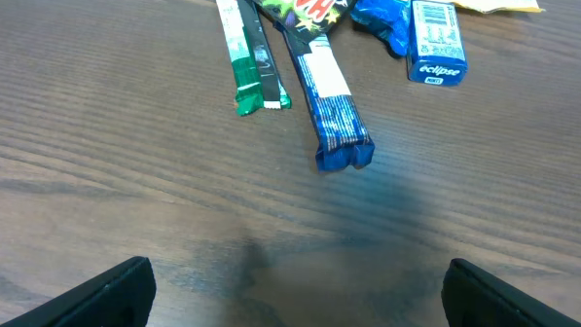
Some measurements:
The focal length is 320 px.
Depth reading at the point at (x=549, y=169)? 211 millimetres
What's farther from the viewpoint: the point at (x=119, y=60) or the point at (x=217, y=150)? the point at (x=119, y=60)
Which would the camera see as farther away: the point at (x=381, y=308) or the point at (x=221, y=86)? the point at (x=221, y=86)
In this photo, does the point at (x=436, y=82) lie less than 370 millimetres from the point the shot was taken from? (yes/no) yes
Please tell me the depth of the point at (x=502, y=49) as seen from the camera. 268 millimetres
